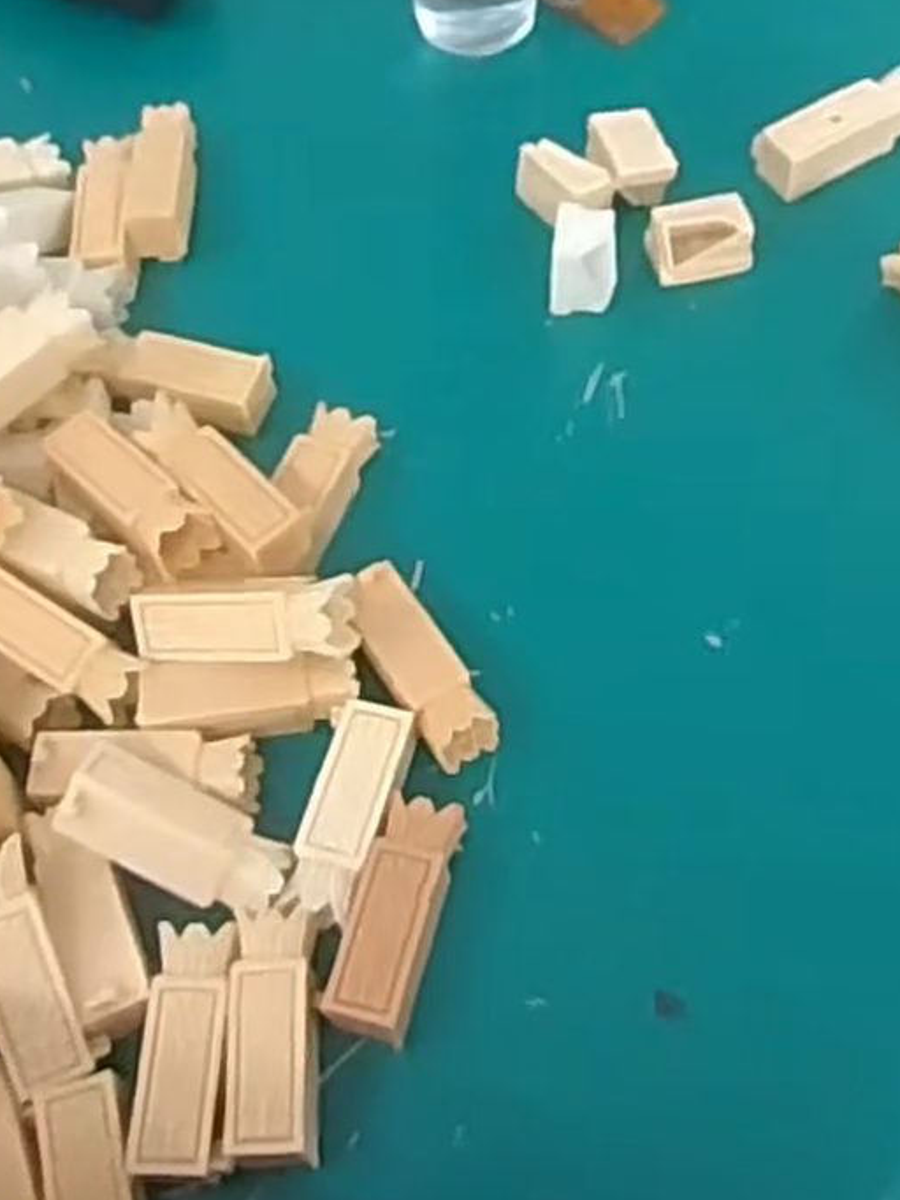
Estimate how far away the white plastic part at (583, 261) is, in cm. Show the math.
Opposite edges: (583, 206), (579, 316)
Real span ≈ 3.7 cm
Apparent span = sqrt((583 - 579)^2 + (316 - 206)^2) = 110 px
Focal length ≈ 1370 px
Depth = focal length * real span / apparent span = 1370 * 3.7 / 110 = 46.1 cm
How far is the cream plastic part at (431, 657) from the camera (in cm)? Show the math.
Opposite edges: (355, 573), (481, 759)
Real span ≈ 6.5 cm
Apparent span = sqrt((481 - 355)^2 + (759 - 573)^2) = 225 px
Depth = focal length * real span / apparent span = 1370 * 6.5 / 225 = 39.6 cm
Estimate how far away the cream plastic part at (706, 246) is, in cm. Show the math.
Opposite edges: (644, 240), (755, 240)
Real span ≈ 3.8 cm
Apparent span = 755 - 644 = 111 px
Depth = focal length * real span / apparent span = 1370 * 3.8 / 111 = 46.9 cm
